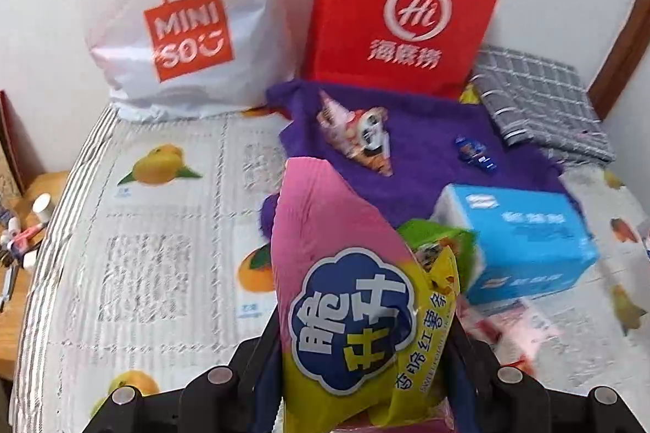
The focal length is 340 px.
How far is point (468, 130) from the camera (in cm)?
46.4
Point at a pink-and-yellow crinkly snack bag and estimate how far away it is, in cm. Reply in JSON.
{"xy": [364, 318], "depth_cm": 8.3}
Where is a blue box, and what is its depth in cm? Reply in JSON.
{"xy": [535, 246], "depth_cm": 25.5}
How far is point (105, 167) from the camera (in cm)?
27.6
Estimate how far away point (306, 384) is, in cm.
8.2
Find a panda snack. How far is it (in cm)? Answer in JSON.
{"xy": [358, 134], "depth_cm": 32.9}
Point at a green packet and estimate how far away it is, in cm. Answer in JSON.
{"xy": [425, 238], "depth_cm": 24.6}
